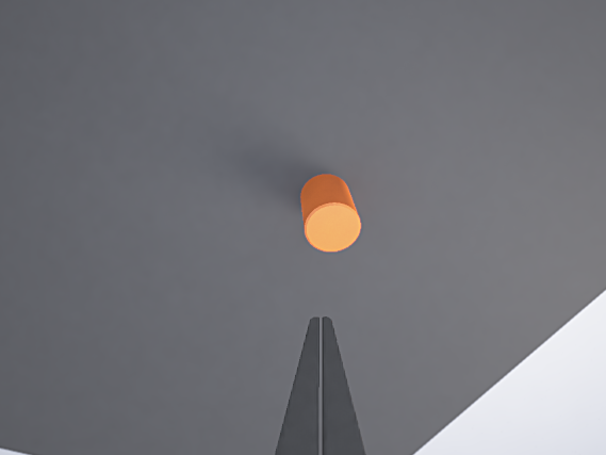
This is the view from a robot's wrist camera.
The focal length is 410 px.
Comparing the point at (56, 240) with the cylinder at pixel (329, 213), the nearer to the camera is the cylinder at pixel (329, 213).
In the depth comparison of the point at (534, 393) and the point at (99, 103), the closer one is the point at (99, 103).
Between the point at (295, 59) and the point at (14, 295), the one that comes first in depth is the point at (295, 59).
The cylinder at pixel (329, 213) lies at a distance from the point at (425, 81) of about 10.0cm.
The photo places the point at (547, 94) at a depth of 25.0cm.
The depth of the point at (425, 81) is 24.2cm.
